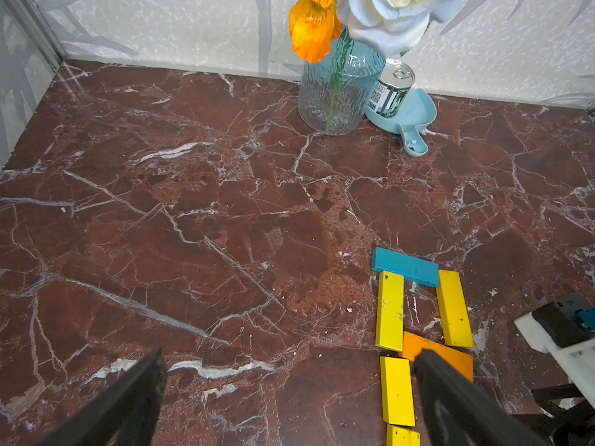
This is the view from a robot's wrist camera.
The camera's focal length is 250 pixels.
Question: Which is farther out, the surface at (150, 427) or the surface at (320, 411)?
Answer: The surface at (320, 411)

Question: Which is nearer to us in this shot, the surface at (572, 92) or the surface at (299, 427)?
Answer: The surface at (299, 427)

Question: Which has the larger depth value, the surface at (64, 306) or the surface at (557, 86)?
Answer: The surface at (557, 86)

